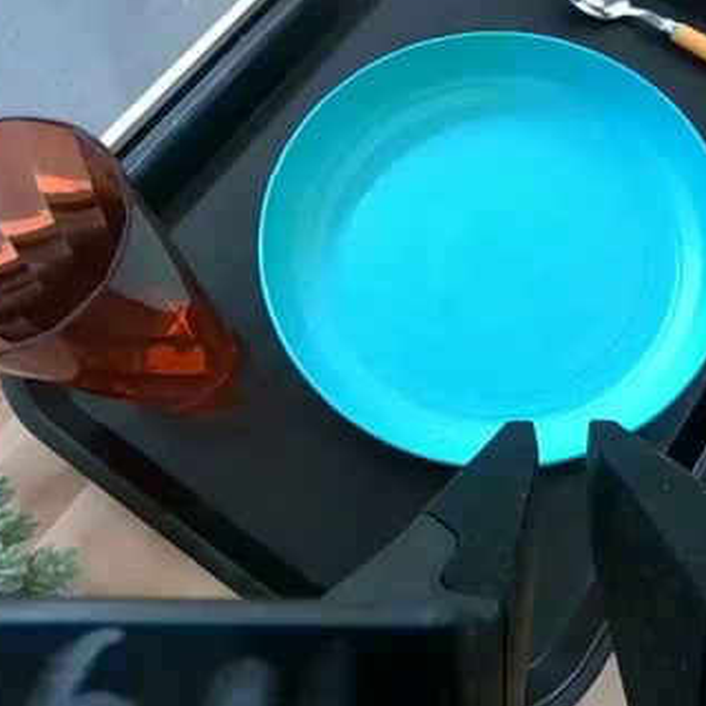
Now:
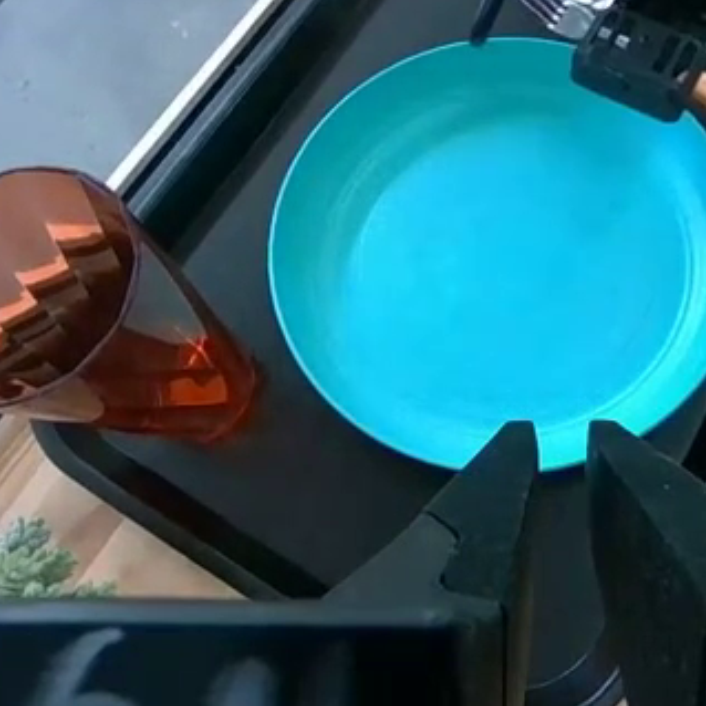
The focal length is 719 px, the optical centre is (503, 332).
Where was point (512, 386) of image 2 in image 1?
[495, 377]
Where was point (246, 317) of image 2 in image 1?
[231, 289]
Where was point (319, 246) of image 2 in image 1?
[311, 225]
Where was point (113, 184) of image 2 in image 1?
[107, 142]
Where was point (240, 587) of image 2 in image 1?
[207, 565]
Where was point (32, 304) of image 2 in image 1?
[12, 256]
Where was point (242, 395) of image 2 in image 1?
[221, 367]
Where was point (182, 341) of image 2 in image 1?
[165, 308]
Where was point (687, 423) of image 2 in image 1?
[667, 429]
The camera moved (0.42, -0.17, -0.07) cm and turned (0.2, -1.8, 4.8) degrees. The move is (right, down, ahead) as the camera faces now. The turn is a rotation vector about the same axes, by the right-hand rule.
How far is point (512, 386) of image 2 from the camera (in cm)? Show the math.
Match in image 1: (495, 377)
Lens distortion: small
Without the rotation = (495, 377) rotated by (-0.2, 1.8, -4.8) degrees = (521, 379)
Shift in x = 521 - 512 = 9 px, too small to triangulate
Estimated depth ≈ 38.5 cm
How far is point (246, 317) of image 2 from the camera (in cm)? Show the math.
Match in image 1: (231, 289)
Lens distortion: small
Without the rotation = (231, 289) rotated by (-0.2, 1.8, -4.8) degrees = (254, 314)
Shift in x = 254 - 246 = 8 px, too small to triangulate
Estimated depth ≈ 40.5 cm
